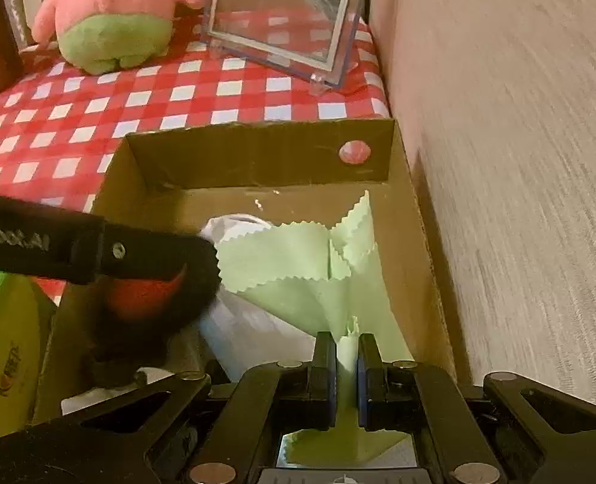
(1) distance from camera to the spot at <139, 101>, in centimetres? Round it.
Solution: Approx. 47 cm.
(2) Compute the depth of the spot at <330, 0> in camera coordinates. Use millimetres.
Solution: Approx. 399 mm.
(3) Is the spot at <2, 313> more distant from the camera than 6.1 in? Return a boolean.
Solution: True
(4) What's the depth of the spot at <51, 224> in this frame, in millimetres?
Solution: Approx. 103 mm.
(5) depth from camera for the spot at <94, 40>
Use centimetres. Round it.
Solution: Approx. 46 cm.
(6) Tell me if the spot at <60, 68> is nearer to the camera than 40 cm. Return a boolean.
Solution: False
